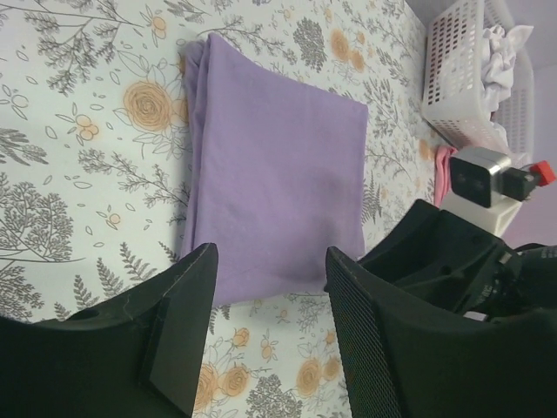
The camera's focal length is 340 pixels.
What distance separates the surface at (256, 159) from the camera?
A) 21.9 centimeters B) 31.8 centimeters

B) 31.8 centimeters

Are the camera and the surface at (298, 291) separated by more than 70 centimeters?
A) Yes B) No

B) No

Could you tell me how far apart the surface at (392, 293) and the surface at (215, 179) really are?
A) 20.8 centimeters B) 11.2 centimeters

A) 20.8 centimeters

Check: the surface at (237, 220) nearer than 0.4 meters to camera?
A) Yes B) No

A) Yes

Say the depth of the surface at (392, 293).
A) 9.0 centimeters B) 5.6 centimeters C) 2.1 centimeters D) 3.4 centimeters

A) 9.0 centimeters

